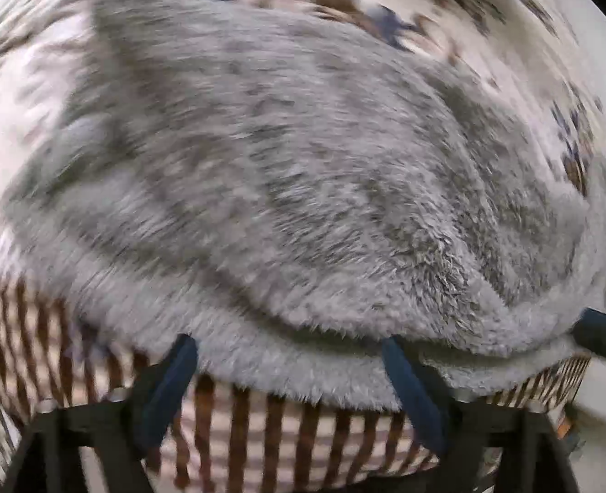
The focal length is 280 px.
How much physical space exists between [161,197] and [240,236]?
0.172ft

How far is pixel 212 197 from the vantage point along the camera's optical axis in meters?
0.15

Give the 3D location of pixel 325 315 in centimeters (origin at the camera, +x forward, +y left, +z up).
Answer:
(15.8, -1.3, -4.0)

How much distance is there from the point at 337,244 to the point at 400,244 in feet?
0.14

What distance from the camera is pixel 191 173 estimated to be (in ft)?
0.49

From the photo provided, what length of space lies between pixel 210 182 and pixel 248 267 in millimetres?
54

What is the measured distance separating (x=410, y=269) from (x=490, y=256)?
90mm

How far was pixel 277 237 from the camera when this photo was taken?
0.16 m

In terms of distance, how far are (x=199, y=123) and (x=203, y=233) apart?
0.07 m

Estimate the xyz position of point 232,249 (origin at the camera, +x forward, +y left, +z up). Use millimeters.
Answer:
(151, 39, -2)

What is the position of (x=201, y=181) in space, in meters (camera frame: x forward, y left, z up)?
(0.150, 0.058, 0.038)

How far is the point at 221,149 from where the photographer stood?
15.4 cm

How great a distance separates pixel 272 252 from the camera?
0.16 m

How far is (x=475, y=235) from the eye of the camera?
0.19m

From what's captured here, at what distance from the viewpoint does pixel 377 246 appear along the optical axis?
171 millimetres

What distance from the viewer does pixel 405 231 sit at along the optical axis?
172mm

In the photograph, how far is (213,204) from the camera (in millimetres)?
150
